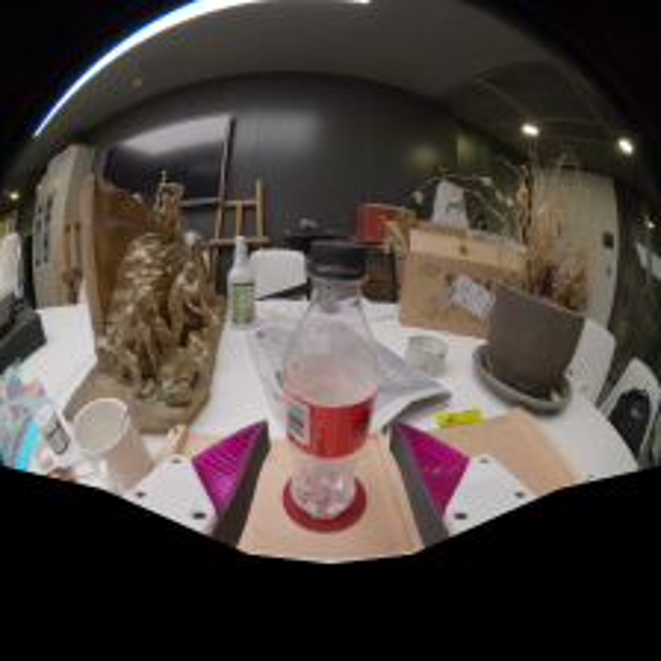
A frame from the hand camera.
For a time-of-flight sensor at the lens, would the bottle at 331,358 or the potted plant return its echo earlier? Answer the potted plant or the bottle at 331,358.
the bottle

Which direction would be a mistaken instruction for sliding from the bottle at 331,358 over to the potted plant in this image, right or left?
left

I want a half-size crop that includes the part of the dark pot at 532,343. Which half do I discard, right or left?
left

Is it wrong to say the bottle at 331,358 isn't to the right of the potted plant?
no

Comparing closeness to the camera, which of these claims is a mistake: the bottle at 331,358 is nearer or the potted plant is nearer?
the potted plant is nearer

